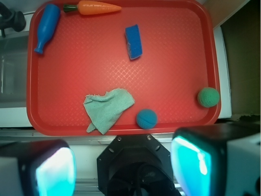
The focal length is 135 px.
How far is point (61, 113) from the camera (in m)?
0.282
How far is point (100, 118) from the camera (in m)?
0.265
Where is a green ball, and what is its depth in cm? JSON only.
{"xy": [208, 97], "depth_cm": 26.8}
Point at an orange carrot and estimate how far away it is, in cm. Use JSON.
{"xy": [96, 6], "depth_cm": 28.0}
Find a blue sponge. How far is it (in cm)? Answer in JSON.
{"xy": [134, 41], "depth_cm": 27.3}
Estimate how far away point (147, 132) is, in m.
0.275
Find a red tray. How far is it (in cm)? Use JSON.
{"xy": [73, 73], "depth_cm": 28.8}
